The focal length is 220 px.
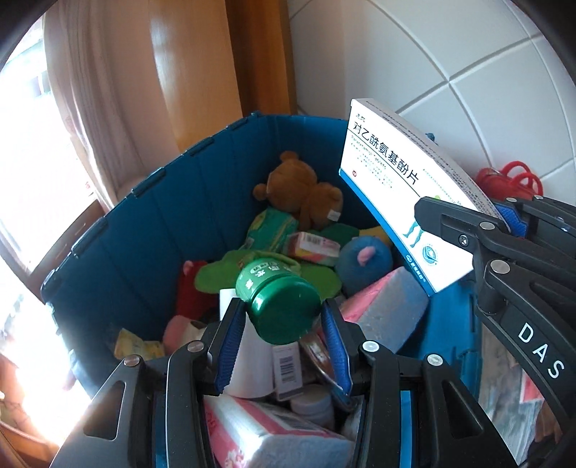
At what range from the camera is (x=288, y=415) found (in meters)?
0.147

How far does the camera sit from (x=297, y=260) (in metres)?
0.351

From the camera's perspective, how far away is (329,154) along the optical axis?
47.1cm

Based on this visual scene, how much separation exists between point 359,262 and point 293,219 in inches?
8.96

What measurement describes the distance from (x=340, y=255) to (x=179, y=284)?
272mm

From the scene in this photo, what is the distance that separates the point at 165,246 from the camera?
1.026 ft

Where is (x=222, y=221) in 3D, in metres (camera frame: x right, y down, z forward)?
(-0.120, -0.046, 0.425)

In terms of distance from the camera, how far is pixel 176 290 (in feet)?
1.131

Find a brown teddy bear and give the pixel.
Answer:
[299,191]

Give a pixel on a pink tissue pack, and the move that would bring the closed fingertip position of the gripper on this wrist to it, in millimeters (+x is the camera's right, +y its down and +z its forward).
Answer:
(274, 431), offset (-5, 79, -31)

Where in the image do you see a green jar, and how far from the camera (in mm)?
(277, 306), 110 mm

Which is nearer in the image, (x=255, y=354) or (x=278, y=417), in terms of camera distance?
(x=278, y=417)

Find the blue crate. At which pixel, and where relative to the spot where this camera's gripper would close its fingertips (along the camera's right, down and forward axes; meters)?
[162,230], offset (-0.183, -0.057, 0.172)

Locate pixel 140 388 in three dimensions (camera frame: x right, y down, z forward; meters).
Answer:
(-0.050, 0.051, 0.054)

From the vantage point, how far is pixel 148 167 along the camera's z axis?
1.108 m

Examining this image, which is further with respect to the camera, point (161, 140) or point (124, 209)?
point (161, 140)

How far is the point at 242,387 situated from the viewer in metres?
0.160

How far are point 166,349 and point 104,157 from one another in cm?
114.2

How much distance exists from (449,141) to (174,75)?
33.31 inches

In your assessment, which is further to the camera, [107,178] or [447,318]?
[107,178]

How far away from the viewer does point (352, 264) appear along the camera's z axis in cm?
30.7
